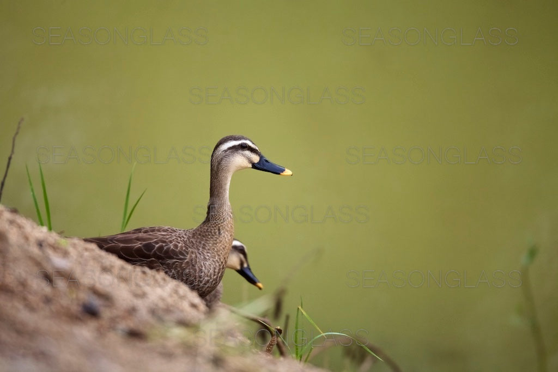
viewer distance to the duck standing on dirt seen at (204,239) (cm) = 111.9
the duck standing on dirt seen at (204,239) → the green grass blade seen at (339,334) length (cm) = 23.0
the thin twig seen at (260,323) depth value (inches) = 45.1
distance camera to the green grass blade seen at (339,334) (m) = 1.034
